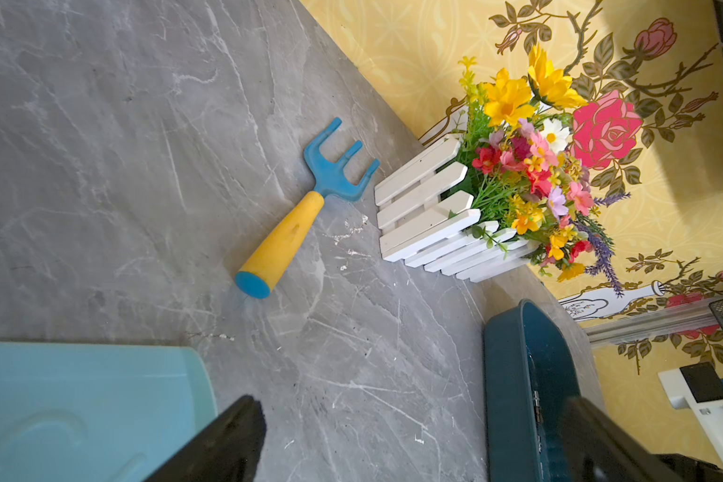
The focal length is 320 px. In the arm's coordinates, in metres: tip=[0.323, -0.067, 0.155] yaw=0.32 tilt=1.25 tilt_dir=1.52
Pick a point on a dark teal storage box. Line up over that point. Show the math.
Dark teal storage box: at (529, 472)
Going straight down, the gripper lands at: (215, 444)
Gap right in the picture ≈ 0.272 m
Gap up in the picture ≈ -0.012 m
Picture right, in the arm's axes = (cos(yaw), sin(yaw)) = (cos(0.32), sin(0.32)) = (0.949, 0.315)
Picture up, in the arm's axes = (-sin(yaw), cos(yaw)) = (-0.315, 0.949)
Move = gap right · picture right + gap up · picture up = 0.272 · (0.949, 0.315) + (-0.012) · (-0.315, 0.949) = (0.262, 0.074) m
Goal = tip + move = (0.323, -0.067) + (0.262, 0.074) = (0.585, 0.007) m
Length of the move = √(0.262² + 0.074²) = 0.272 m
Lined up before moving (within 0.02 m)? 0.272 ≥ 0.02, so no
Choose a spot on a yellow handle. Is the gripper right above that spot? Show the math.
Yellow handle: at (259, 274)
Going straight down, the gripper lands at: (215, 444)
Gap right in the picture ≈ -0.011 m, ignoring height (the point only appears right of the landing spot because of the viewpoint)
Gap up in the picture ≈ 0.089 m
Picture right, in the arm's axes = (cos(yaw), sin(yaw)) = (cos(0.32), sin(0.32)) = (0.949, 0.315)
Picture up, in the arm's axes = (-sin(yaw), cos(yaw)) = (-0.315, 0.949)
Move = gap right · picture right + gap up · picture up = -0.011 · (0.949, 0.315) + 0.089 · (-0.315, 0.949) = (-0.038, 0.081) m
Goal = tip + move = (0.323, -0.067) + (-0.038, 0.081) = (0.285, 0.014) m
Length of the move = √((-0.038)² + 0.081²) = 0.089 m
Lined up (within 0.02 m)? 0.089 ≥ 0.02, so no
